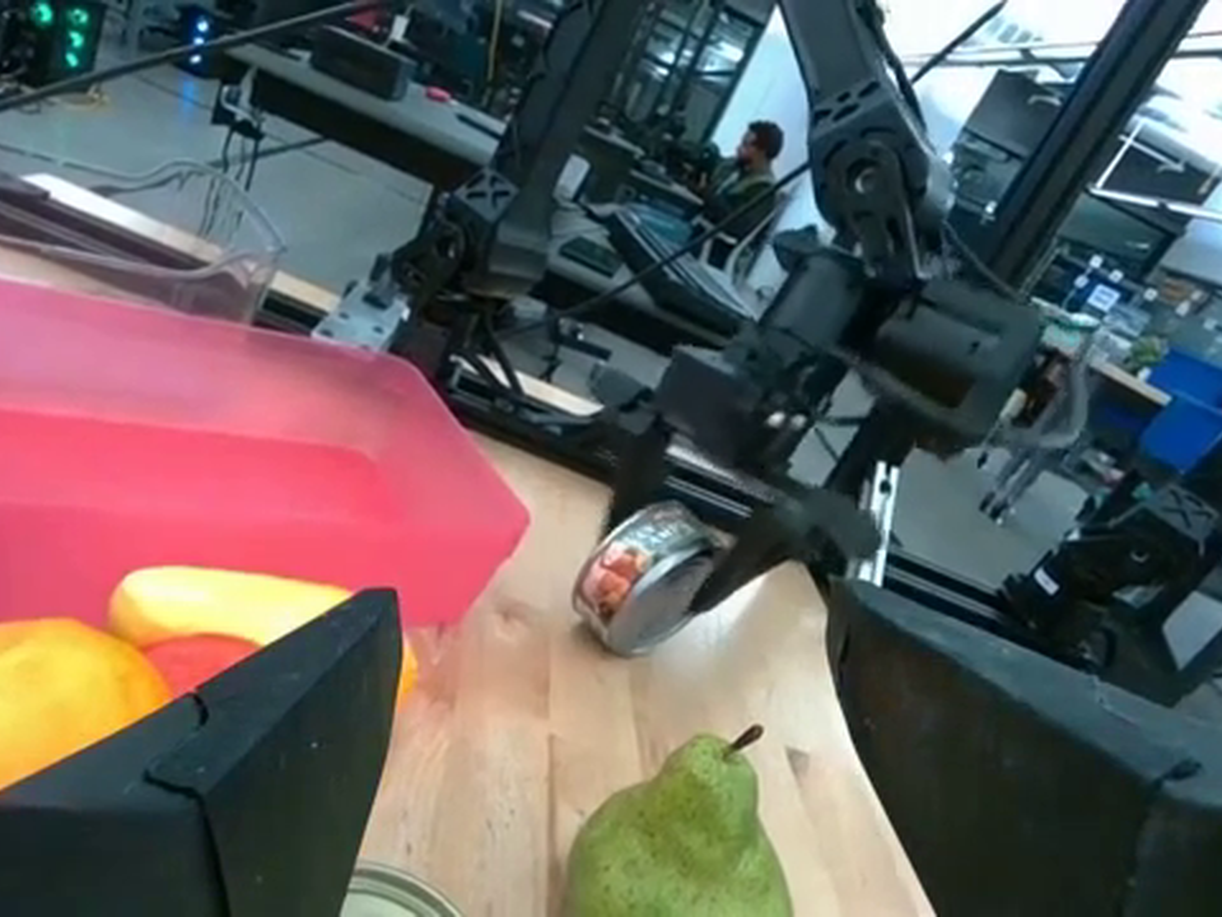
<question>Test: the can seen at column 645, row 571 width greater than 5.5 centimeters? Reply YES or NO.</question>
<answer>YES</answer>
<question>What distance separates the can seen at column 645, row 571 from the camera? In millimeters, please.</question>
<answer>424</answer>
